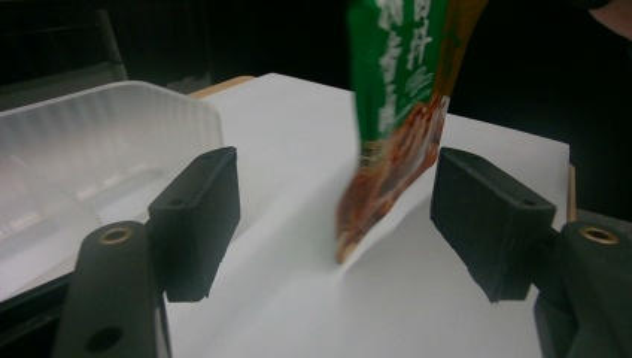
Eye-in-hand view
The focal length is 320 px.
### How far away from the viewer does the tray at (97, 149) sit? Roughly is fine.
0.30 m

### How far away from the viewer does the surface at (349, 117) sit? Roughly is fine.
0.47 m

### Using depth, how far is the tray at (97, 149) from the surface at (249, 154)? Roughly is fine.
0.15 m

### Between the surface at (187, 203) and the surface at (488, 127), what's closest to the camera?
The surface at (187, 203)

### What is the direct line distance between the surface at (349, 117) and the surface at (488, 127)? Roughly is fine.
0.20 m

